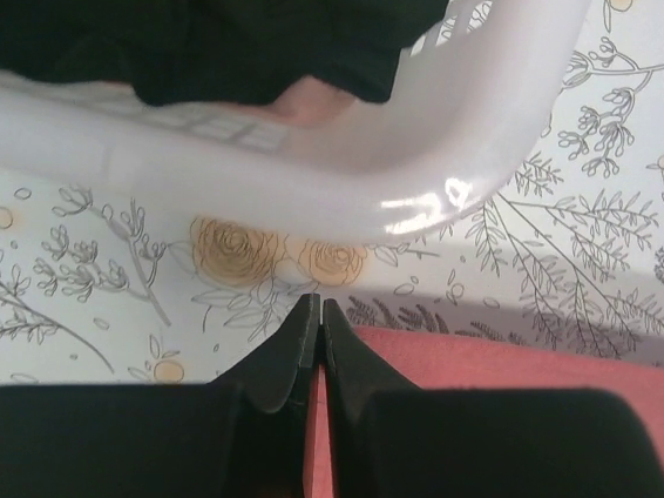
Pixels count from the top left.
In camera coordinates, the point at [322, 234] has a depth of 3.5 in.
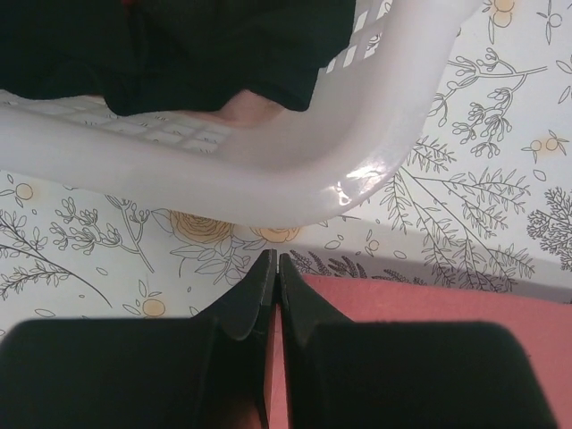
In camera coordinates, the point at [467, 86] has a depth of 7.2 in.
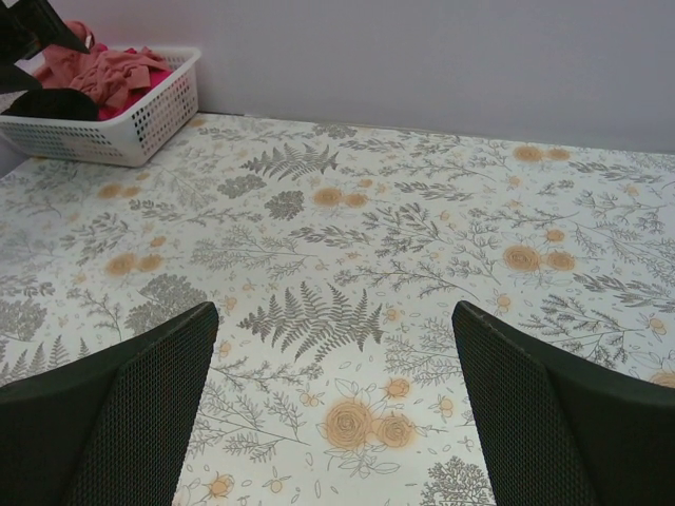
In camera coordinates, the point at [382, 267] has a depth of 18.9 in.
